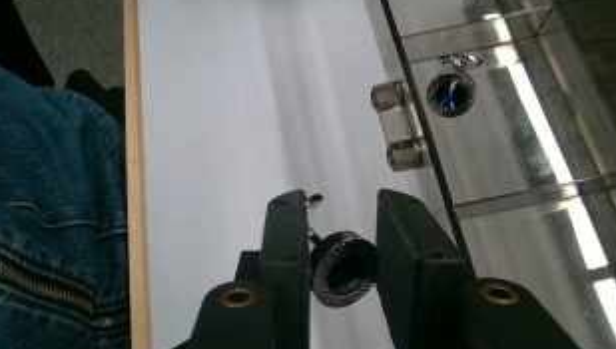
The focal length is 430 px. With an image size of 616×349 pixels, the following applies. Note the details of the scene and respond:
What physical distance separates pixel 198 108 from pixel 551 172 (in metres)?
0.203

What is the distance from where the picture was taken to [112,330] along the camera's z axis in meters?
0.248

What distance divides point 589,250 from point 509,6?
0.132 metres

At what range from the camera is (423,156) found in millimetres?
151

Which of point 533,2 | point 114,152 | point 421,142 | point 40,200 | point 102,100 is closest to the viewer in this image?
point 421,142

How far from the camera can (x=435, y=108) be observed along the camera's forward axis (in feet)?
0.570

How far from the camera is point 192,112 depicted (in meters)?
0.262

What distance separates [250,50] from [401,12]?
10.2cm

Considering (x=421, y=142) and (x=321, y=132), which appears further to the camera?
(x=321, y=132)

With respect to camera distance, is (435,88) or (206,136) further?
(206,136)

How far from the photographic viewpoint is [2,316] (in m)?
0.178

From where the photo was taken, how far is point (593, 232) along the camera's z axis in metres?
0.216

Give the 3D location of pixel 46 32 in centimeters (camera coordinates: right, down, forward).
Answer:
(-68.1, -36.9, 113.4)

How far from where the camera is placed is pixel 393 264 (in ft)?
0.280

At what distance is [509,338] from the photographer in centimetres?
5.9

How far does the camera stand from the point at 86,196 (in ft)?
0.860

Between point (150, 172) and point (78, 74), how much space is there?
9.15 inches

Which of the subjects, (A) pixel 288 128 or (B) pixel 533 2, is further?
(A) pixel 288 128

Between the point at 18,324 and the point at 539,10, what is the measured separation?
0.276 m

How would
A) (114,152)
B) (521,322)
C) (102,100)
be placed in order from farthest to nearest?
(102,100) → (114,152) → (521,322)

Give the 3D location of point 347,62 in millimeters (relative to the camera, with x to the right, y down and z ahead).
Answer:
(25, -69, 273)

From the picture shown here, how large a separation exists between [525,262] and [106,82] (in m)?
1.077

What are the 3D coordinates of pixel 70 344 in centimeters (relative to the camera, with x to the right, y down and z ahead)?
(-11.9, 8.5, 21.0)
